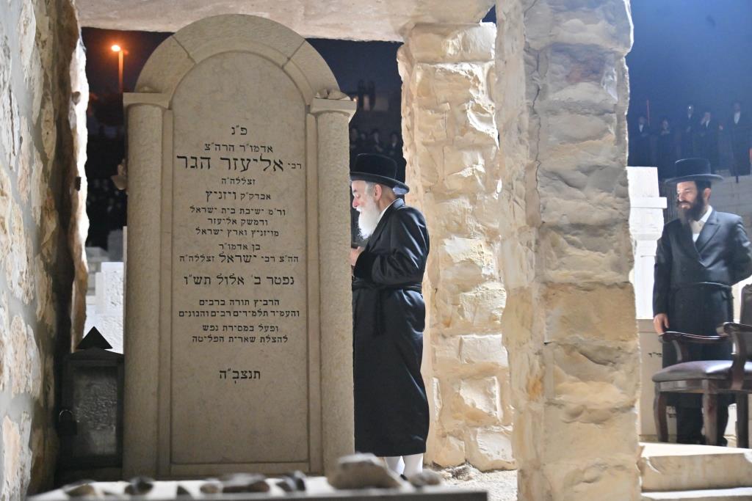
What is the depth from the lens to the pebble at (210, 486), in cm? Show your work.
Edge pixels: (199, 488), (222, 486)
Actual span parallel to the image plane ≈ 4.1 cm
Span in pixels = √((222 - 199)² + (488 - 486)²) = 23 px
Focal length ≈ 1150 px
Distance from the camera = focal length · actual span / span in pixels = 1150 · 4.1 / 23 = 205.0 cm
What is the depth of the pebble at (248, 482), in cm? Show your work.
Edge pixels: (221, 485), (269, 483)
Actual span parallel to the image plane ≈ 8.4 cm
Span in pixels = √((269 - 221)² + (485 - 483)²) = 48 px
Distance from the camera = focal length · actual span / span in pixels = 1150 · 8.4 / 48 = 201.2 cm
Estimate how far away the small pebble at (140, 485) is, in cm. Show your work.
Edge pixels: (125, 487), (153, 486)
Actual span parallel to the image plane ≈ 5.1 cm
Span in pixels = √((153 - 125)² + (487 - 486)²) = 28 px
Distance from the camera = focal length · actual span / span in pixels = 1150 · 5.1 / 28 = 209.5 cm
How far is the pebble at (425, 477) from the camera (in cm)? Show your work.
Edge pixels: (407, 479), (442, 476)
Actual span parallel to the image plane ≈ 6.2 cm
Span in pixels = √((442 - 407)² + (479 - 476)²) = 35 px
Distance from the camera = focal length · actual span / span in pixels = 1150 · 6.2 / 35 = 203.7 cm
